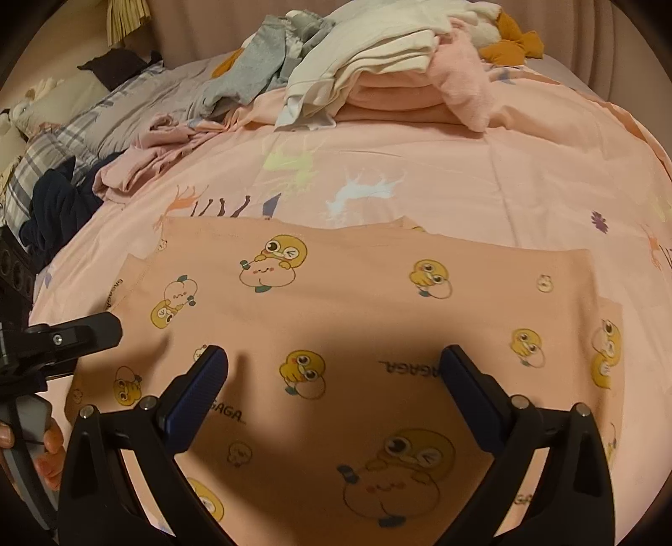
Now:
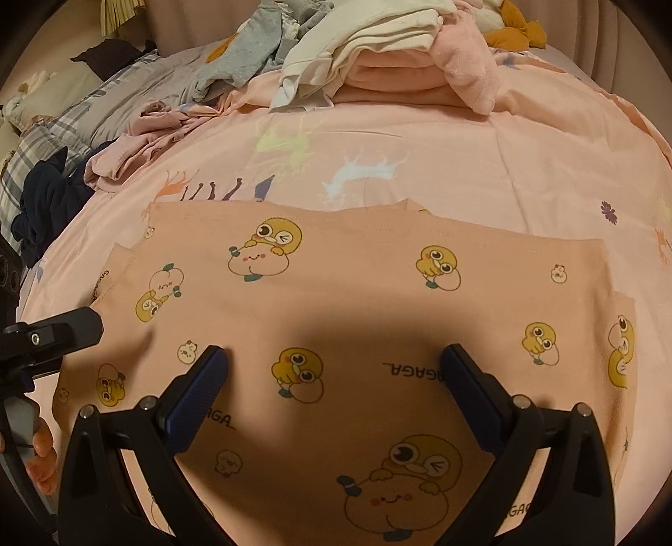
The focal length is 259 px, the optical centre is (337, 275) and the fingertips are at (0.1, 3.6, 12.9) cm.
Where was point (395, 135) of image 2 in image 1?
[394, 154]
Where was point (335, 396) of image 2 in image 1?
[335, 393]
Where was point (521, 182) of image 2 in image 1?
[511, 197]
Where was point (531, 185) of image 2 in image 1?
[521, 199]
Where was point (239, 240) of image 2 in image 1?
[249, 254]
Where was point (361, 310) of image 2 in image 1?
[360, 316]
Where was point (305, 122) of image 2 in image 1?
[308, 141]
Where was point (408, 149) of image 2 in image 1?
[405, 168]
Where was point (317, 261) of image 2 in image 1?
[321, 274]
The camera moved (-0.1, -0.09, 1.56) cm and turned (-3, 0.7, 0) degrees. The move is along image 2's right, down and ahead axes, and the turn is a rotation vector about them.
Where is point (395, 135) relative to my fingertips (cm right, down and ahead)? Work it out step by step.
Same point in image 1: (394, 154)
Lens distortion: too large to triangulate
Depth by eye: about 21.9 cm
Right of the camera: about 5.6 cm
Down from the camera: about -13.5 cm
From the fingertips = (right, down, depth) - fingertips = (5.6, -13.5, 21.9) - (0.1, 3.6, 12.9) = (5.5, -17.1, 9.0) cm
Between the fingers? no
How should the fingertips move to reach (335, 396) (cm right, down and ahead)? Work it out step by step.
Same point in image 1: (335, 393)
Lens distortion: small
With the camera's turn undone = (335, 393) rotated by (3, -0.7, 0) degrees = (332, 377)
Shift in y = 377 - 396 = -19 px
Pixels from centre = 377 - 275 = 102 px
Depth = (focal length * move down - pixels from centre * move ahead) / shift = (259 * (-0.09) - 102 * 1.56) / (-19) = (-23.31 - 159.12) / (-19) = -182.43 / (-19) = 9.6 cm
Right of the camera: about -0.1 cm
Down from the camera: about 4.9 cm
From the fingertips = (right, down, depth) - fingertips = (-0.1, 4.9, 9.6) - (0.1, 3.6, 12.9) = (-0.2, 1.3, -3.3) cm
Between the fingers? maybe
